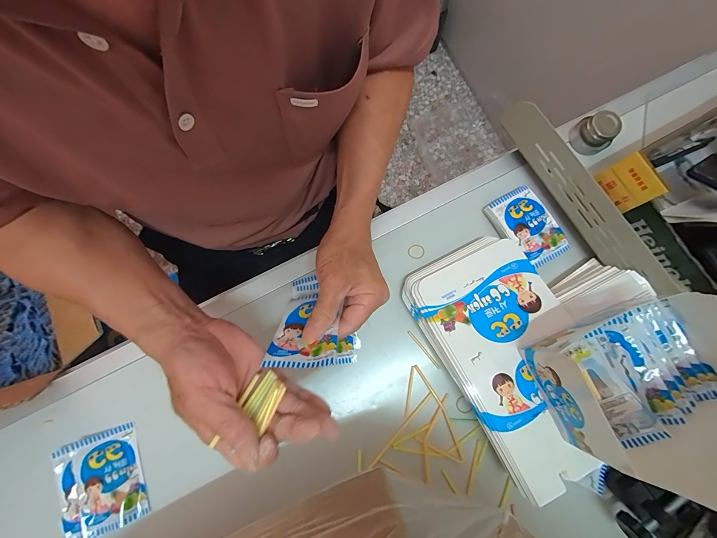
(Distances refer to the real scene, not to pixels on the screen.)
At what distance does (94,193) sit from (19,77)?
114 millimetres

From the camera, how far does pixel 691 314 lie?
0.931 feet

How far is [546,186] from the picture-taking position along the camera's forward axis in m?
0.407

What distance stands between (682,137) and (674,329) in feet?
1.060

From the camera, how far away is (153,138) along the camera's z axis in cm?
19.6

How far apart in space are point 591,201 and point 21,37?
486mm

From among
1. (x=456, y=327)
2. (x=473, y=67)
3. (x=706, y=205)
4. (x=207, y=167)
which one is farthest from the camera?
(x=473, y=67)

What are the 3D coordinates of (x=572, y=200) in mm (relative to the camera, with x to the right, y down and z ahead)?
(271, -86, 383)

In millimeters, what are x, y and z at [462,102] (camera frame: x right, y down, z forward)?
(401, -640, 1168)

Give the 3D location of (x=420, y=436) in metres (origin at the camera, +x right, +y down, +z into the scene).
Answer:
(0.076, 0.204, 0.370)

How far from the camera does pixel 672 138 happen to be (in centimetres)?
44.7

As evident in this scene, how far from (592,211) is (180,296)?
0.472m

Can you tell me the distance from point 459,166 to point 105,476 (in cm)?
120.5

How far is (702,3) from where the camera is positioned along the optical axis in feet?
0.783

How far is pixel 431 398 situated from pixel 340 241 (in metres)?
0.232

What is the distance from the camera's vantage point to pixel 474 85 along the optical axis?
45.35 inches

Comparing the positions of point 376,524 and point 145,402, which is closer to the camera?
point 376,524

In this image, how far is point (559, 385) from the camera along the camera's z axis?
0.934 ft

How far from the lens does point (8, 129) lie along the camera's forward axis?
174mm

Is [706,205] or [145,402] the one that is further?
[145,402]

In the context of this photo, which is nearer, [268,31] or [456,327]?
[268,31]

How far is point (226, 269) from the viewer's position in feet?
1.567

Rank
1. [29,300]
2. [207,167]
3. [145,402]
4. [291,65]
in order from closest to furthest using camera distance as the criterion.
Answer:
[291,65]
[207,167]
[29,300]
[145,402]
